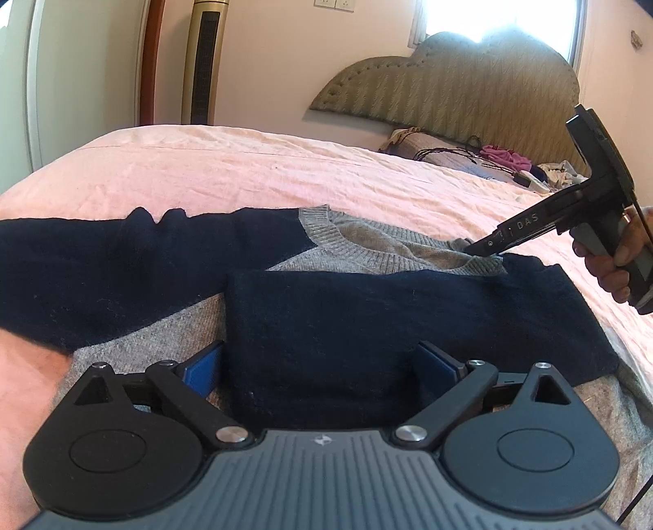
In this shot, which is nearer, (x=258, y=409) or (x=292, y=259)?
(x=258, y=409)

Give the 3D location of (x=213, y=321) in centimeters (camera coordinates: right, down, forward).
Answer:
(-5.6, 2.6, 15.0)

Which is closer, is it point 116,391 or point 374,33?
point 116,391

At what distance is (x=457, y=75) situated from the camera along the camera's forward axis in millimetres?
1042

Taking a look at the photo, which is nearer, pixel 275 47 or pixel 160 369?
pixel 160 369

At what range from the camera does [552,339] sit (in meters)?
0.168

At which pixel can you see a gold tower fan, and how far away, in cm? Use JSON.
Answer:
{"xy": [206, 61], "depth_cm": 80.7}

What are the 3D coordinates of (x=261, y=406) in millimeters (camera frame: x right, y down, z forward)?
(-23, 52, 110)

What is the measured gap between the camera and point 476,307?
0.184 m

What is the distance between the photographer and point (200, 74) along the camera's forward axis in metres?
0.829

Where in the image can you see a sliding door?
(61, 82)

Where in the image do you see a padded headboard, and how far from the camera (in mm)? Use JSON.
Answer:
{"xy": [469, 94], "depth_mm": 1092}

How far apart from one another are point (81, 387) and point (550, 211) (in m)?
0.275

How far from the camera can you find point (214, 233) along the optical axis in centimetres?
21.5

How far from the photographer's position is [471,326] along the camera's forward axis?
169 mm

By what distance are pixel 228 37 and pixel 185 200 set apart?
1.093m

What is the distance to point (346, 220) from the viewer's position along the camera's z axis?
0.886ft

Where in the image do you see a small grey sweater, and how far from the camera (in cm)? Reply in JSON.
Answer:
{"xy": [367, 251], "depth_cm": 23.8}

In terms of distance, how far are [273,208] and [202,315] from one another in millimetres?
150

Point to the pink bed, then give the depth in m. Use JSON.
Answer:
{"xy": [245, 171], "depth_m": 0.335}

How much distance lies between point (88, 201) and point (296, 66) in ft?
3.600

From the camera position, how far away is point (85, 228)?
190 mm
